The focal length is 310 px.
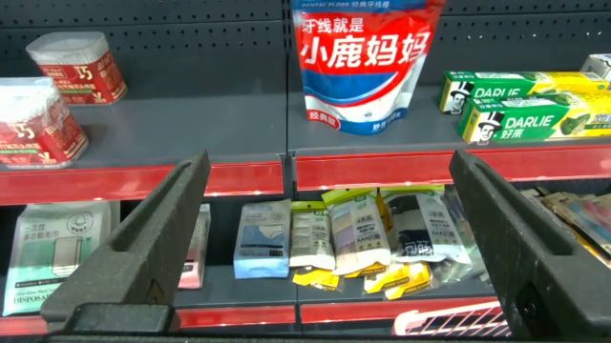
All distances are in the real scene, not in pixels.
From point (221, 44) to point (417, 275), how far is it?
59.7 cm

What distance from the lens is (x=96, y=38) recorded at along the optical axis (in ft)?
1.363

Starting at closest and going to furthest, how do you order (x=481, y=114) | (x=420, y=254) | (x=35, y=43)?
(x=481, y=114)
(x=35, y=43)
(x=420, y=254)

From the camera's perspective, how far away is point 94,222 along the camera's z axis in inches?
27.42

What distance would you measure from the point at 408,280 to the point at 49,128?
0.641 metres

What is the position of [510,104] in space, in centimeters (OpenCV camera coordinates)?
(23.1, -7.6, 35.1)

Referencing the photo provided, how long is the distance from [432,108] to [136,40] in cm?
51.4

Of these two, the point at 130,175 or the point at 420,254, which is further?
the point at 420,254

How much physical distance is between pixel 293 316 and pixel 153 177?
18.72 inches

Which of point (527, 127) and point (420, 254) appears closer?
point (527, 127)

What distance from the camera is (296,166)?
0.355 meters

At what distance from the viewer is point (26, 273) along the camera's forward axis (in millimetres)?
661

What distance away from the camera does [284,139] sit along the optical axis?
15.08 inches

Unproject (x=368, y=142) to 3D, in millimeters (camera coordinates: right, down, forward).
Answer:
(76, -35, 371)

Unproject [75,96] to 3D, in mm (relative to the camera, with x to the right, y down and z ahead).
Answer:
(-323, -107, 440)

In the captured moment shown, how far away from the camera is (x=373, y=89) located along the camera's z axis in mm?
346

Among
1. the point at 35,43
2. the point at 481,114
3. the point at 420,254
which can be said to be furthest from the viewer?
the point at 420,254

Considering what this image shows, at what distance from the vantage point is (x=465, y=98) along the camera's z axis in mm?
401

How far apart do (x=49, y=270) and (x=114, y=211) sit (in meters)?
0.166

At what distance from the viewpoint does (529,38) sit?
1.905ft

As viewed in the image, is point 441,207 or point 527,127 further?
point 441,207

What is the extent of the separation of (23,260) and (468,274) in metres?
0.956

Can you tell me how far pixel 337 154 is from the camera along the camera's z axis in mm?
358
